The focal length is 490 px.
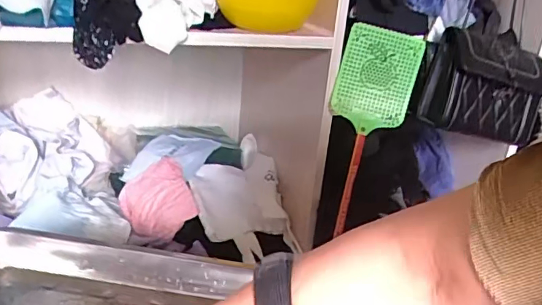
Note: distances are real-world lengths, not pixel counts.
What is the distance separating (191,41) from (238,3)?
173mm

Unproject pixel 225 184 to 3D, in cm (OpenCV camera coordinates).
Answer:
(-10.5, 7.5, 113.5)

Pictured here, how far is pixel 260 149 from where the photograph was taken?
1.289 m

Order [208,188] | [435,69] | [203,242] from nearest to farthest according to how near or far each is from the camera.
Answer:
[435,69], [203,242], [208,188]

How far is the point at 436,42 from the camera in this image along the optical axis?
87.4 cm

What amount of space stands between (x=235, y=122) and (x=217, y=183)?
40.8 cm

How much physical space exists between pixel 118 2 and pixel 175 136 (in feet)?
1.934

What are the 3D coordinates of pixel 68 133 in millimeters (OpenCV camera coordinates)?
(-486, -44, 1198)

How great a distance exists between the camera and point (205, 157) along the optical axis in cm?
118.7

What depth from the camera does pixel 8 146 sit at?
1.063 m

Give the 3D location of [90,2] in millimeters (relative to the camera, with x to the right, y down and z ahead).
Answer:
(-248, -206, 690)

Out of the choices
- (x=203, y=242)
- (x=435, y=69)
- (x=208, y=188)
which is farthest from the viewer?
(x=208, y=188)

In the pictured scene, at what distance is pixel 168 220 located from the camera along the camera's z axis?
101.6 centimetres

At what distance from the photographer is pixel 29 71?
117.2cm

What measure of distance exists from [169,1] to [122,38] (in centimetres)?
9.5

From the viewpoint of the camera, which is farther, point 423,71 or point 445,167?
point 445,167

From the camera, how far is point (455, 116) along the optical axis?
0.811 metres

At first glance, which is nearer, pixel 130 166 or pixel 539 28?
pixel 539 28

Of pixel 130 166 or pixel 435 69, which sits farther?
pixel 130 166

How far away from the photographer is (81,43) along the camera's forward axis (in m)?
0.698

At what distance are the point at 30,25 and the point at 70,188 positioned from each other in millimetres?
453

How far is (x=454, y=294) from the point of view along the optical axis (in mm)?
257

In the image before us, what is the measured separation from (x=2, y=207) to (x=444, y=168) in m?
0.992
